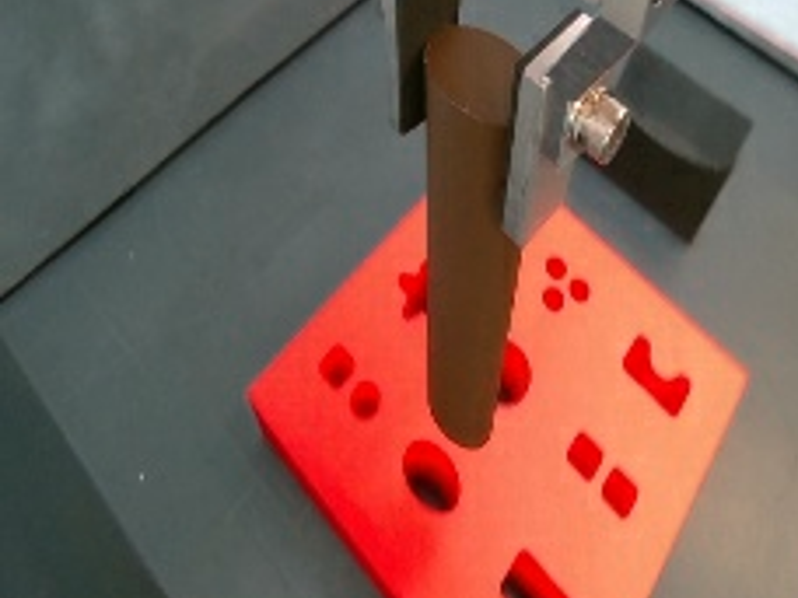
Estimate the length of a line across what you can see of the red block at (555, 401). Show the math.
Physical size ≈ 23.1 cm
Endpoints: (382, 587), (656, 293)
Size in pixels = √((656 − 382)² + (587 − 293)²) = 402 px
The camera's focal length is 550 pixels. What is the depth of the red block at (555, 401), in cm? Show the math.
Distance = focal length × physical size / size in pixels = 550 × 23.1 / 402 = 31.6 cm
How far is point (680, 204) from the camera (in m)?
0.45
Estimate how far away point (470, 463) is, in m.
0.32
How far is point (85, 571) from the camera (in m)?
0.28
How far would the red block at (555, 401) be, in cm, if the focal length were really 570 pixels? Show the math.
Distance = focal length × physical size / size in pixels = 570 × 23.1 / 402 = 32.8 cm
